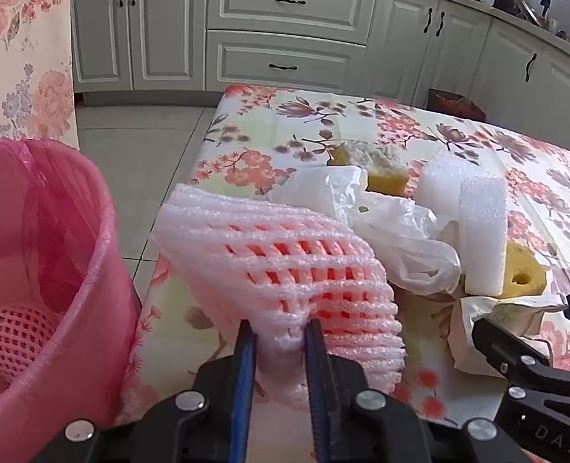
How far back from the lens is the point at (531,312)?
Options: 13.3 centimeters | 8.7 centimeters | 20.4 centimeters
20.4 centimeters

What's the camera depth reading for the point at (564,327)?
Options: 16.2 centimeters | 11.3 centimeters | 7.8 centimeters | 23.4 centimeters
23.4 centimeters

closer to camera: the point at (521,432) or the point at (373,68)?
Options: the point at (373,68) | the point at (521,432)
the point at (521,432)

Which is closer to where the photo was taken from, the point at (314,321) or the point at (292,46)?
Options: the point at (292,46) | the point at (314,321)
the point at (314,321)

